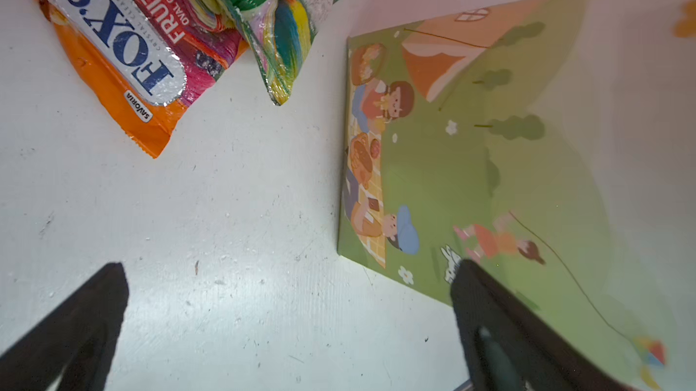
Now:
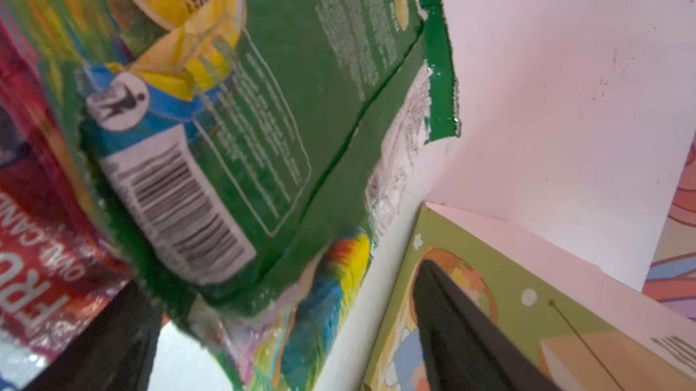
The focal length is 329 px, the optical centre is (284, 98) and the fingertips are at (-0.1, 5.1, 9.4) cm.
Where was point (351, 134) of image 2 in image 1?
out of view
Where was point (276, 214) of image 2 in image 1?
out of view
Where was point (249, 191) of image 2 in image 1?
out of view
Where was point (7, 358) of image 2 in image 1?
[166, 56]
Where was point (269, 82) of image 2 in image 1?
out of view
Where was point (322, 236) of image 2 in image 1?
out of view
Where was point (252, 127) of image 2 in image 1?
out of view
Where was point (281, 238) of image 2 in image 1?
out of view
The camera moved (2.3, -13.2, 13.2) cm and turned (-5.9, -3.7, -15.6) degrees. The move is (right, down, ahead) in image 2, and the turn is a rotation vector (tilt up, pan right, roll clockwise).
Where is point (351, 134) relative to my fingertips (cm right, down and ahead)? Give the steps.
Same point in image 1: out of view, so can't triangulate
Estimated depth: about 10.2 cm
Right of the camera = (x - centre x) * depth / focal length = (351 - 284) * 10.2 / 329 = 2.1 cm
Down from the camera = (y - centre y) * depth / focal length = (134 - 98) * 10.2 / 329 = 1.1 cm
From the fingertips = (right, down, depth) - fingertips = (2.1, 1.1, 10.2) - (-0.1, 5.1, 9.4) = (2.2, -4.0, 0.8) cm
Would the fingertips close on that exact spot? no
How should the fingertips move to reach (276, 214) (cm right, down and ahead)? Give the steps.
Same point in image 1: out of view, so can't triangulate
Estimated depth: about 8.0 cm
Right of the camera = (x - centre x) * depth / focal length = (276 - 284) * 8.0 / 329 = -0.2 cm
Down from the camera = (y - centre y) * depth / focal length = (214 - 98) * 8.0 / 329 = 2.8 cm
From the fingertips = (right, down, depth) - fingertips = (-0.2, 2.8, 8.0) - (-0.1, 5.1, 9.4) = (-0.1, -2.3, -1.4) cm
Would the fingertips close on that exact spot? no
